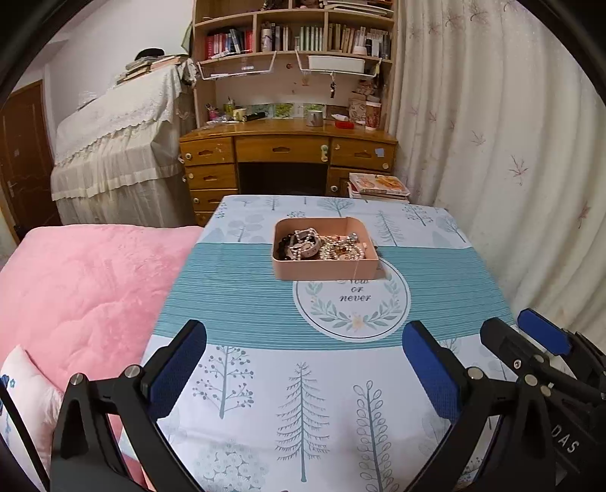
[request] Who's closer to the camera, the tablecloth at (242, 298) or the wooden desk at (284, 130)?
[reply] tablecloth
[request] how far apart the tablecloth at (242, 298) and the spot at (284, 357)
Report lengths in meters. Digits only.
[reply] 0.126
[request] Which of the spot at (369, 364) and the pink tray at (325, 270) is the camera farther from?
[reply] pink tray at (325, 270)
